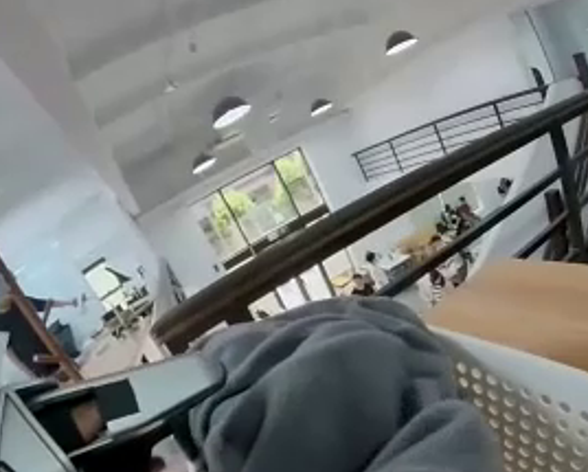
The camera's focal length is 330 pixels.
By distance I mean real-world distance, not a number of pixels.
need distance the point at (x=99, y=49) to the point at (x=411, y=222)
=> 6.3 metres
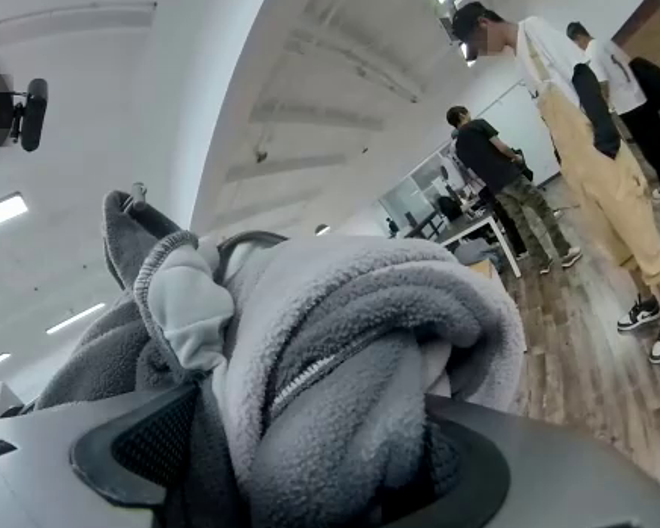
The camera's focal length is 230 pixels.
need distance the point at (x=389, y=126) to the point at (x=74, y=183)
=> 6.8 metres
